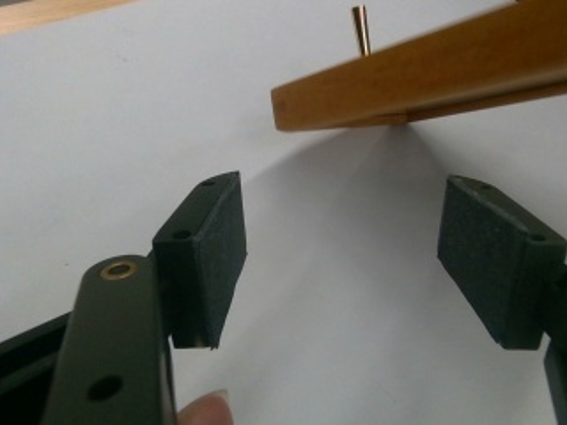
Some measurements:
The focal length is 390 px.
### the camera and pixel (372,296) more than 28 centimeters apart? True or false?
false

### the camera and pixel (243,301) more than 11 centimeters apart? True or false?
true

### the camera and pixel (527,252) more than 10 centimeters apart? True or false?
false

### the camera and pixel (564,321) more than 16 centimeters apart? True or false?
false

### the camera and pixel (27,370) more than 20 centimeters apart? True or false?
false

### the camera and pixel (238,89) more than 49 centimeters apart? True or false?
false

